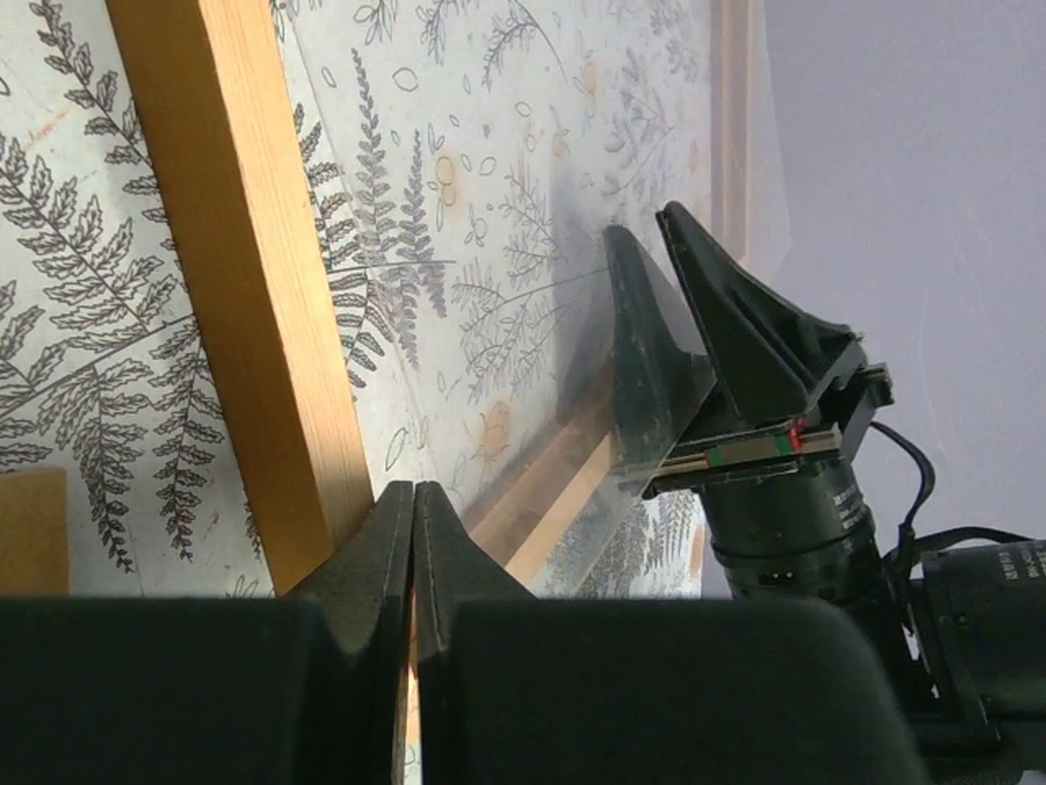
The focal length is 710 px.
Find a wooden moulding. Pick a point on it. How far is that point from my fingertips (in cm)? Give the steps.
Where the fingertips would meet: at (414, 489), depth ~ 14.9 cm
Wooden moulding: at (198, 48), depth ~ 10.1 cm
Forward = object depth - fingertip depth = 10.1 - 14.9 = -4.8 cm
Right of the fingertips ~ -3.1 cm
Down from the fingertips ~ -7.0 cm
Total distance = sqrt(forward**2 + right**2 + down**2) = sqrt((-4.8)**2 + (-3.1)**2 + (-7.0)**2) = 9.0 cm
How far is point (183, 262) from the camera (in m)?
0.123
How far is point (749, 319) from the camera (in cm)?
24.3
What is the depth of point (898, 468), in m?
0.523
